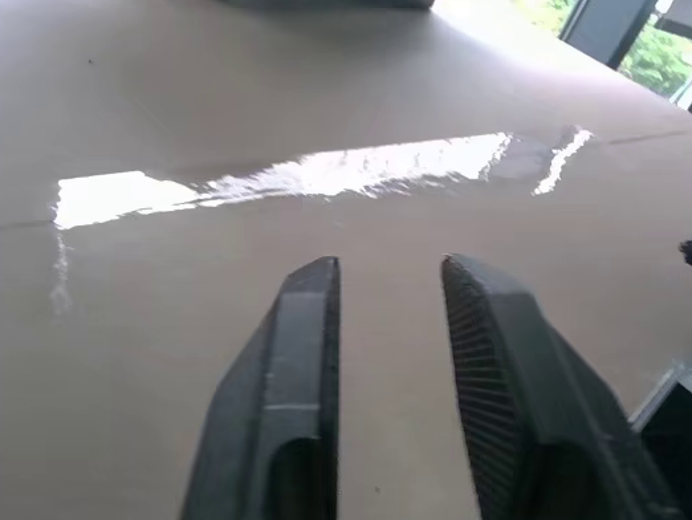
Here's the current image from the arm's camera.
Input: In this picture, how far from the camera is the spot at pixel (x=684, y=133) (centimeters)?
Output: 48.7
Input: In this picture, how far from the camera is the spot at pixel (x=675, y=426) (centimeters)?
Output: 14.8
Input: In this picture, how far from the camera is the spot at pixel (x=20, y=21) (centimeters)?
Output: 25.6
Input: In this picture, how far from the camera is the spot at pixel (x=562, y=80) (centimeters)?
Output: 50.4
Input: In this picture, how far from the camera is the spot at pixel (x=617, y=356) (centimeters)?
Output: 18.6
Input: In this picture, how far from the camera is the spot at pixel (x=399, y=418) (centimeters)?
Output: 13.7
